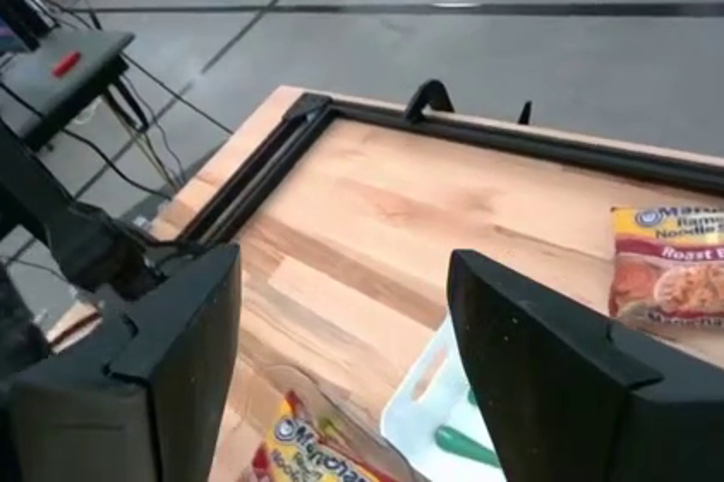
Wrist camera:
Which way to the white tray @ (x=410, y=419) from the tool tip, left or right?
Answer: right
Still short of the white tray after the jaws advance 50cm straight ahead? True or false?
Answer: false
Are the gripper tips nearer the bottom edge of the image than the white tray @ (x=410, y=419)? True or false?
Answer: false
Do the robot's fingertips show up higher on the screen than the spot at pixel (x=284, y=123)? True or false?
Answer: false
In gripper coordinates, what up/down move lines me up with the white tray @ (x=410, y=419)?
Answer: down by 27.1cm
